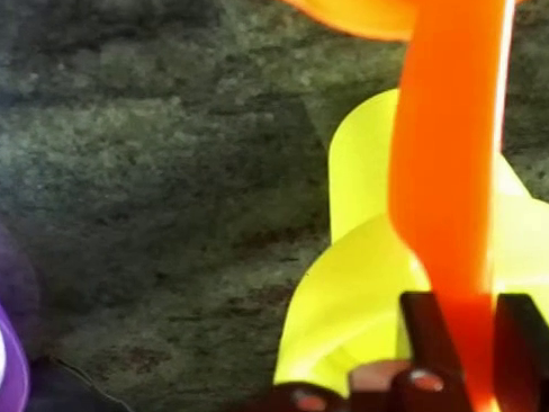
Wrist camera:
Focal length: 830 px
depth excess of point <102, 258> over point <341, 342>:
157 millimetres
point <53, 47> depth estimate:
279 millimetres
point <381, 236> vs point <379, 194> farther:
point <379, 194>
